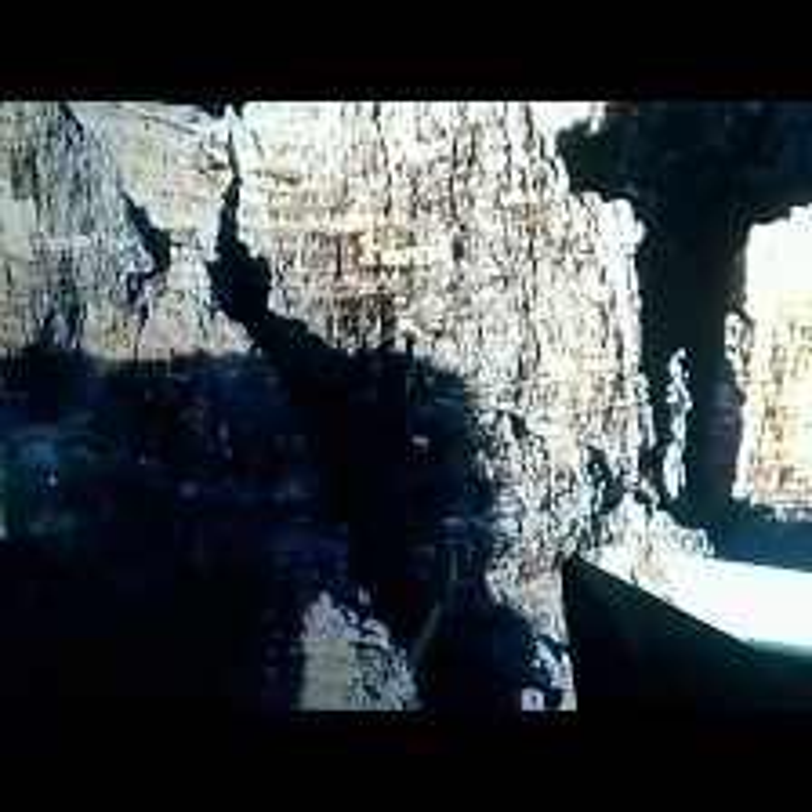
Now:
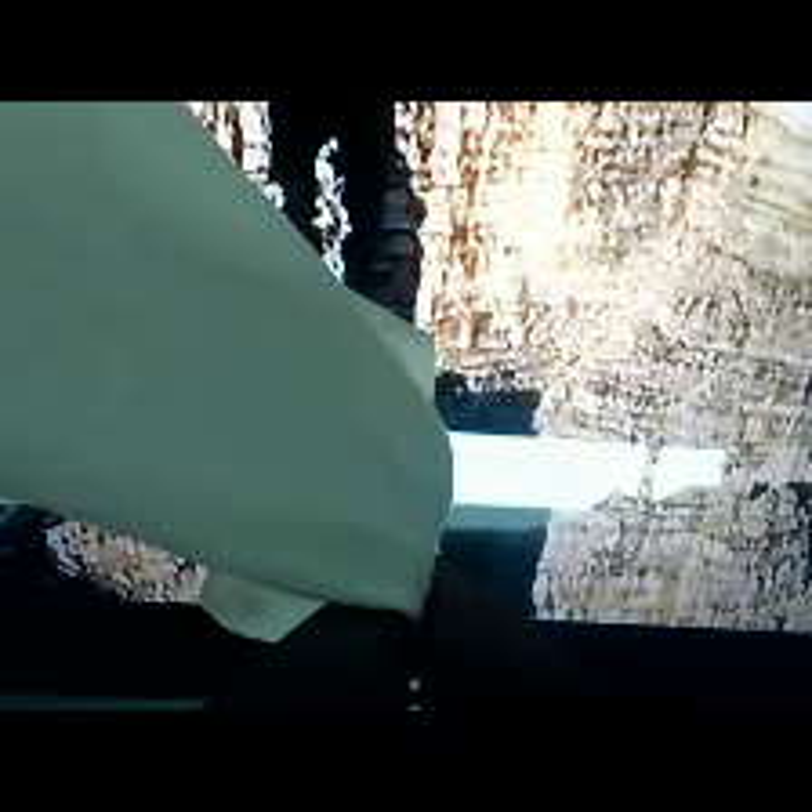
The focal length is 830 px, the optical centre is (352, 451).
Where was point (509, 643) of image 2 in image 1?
on the gripper
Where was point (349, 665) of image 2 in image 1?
on the gripper
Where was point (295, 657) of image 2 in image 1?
on the gripper
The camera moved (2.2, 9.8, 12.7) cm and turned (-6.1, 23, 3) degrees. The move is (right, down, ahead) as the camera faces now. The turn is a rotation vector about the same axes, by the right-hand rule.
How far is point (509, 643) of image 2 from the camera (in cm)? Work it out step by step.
In image 1: it moves with the camera, so can't triangulate
Depth ≈ 12.0 cm
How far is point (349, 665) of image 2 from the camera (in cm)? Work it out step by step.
In image 1: it moves with the camera, so can't triangulate
Depth ≈ 11.4 cm
